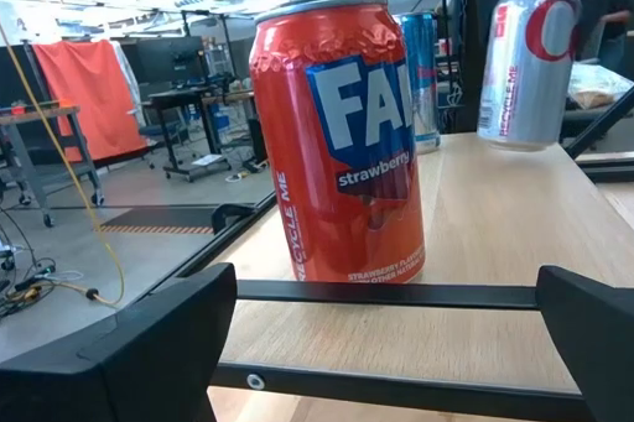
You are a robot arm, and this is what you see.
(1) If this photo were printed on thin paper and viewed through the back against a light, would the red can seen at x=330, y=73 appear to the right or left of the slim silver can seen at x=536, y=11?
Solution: Right
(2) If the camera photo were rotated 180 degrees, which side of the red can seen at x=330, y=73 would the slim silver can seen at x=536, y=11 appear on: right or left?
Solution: Left
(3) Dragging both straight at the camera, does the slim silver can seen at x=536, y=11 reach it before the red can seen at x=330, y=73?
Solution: No
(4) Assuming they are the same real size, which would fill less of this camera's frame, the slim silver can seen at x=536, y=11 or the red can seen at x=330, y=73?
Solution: The slim silver can
